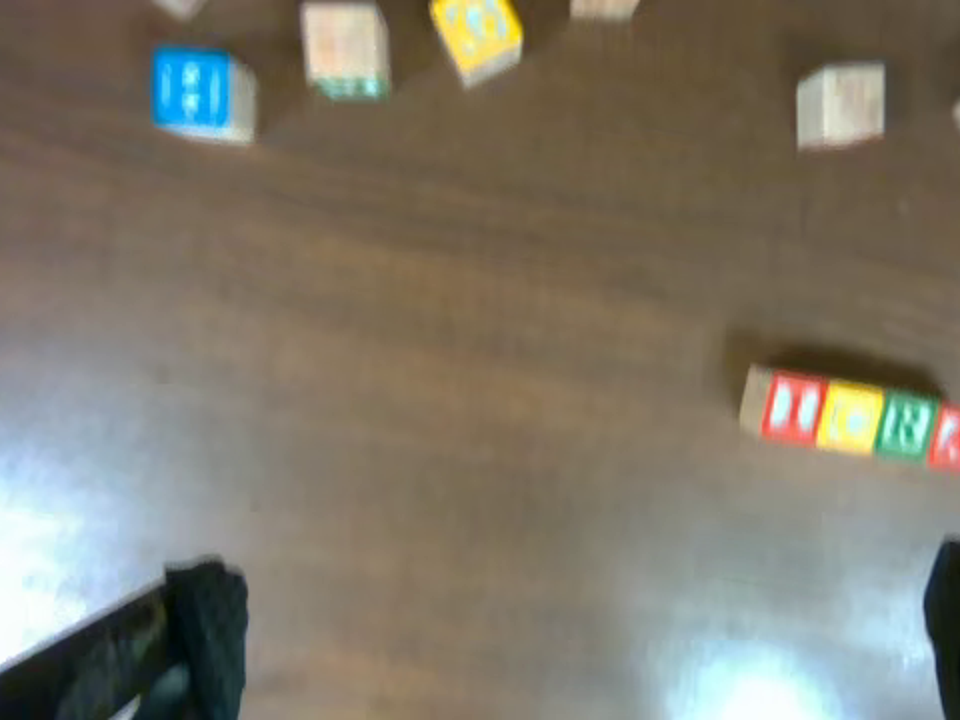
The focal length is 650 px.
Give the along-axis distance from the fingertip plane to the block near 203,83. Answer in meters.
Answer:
0.225 meters
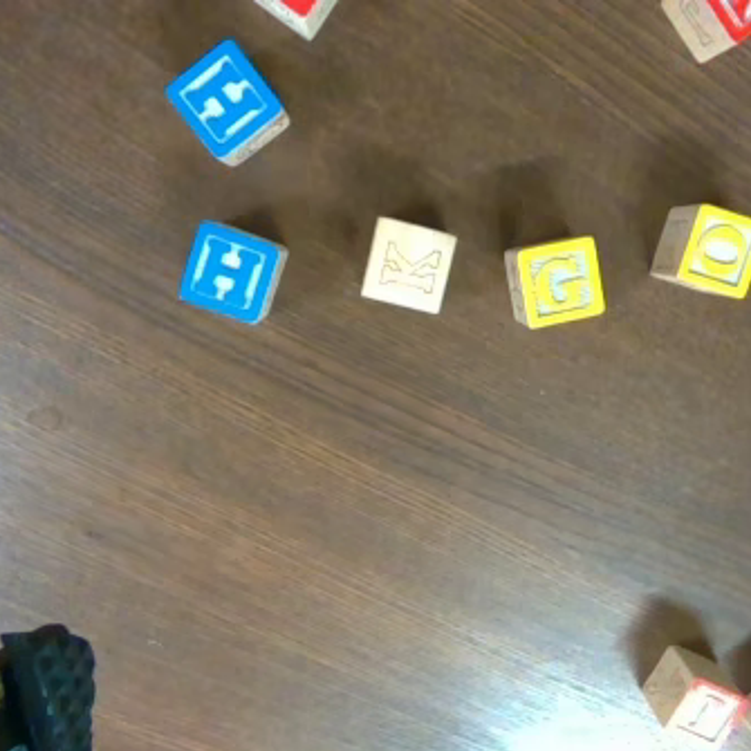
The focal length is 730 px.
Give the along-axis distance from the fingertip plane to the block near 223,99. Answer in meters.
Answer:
0.205 meters
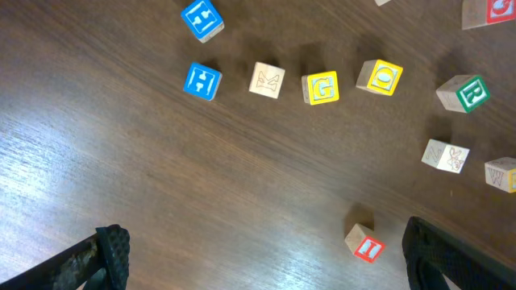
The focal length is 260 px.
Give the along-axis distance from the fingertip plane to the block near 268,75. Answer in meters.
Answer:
0.198 meters
